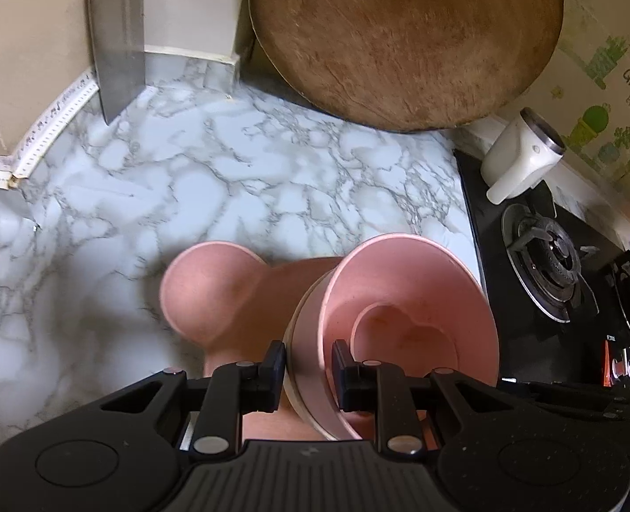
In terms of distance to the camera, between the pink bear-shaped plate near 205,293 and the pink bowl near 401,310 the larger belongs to the pink bear-shaped plate.
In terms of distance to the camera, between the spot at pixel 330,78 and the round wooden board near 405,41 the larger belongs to the spot at pixel 330,78.
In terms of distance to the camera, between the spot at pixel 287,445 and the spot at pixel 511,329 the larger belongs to the spot at pixel 511,329.
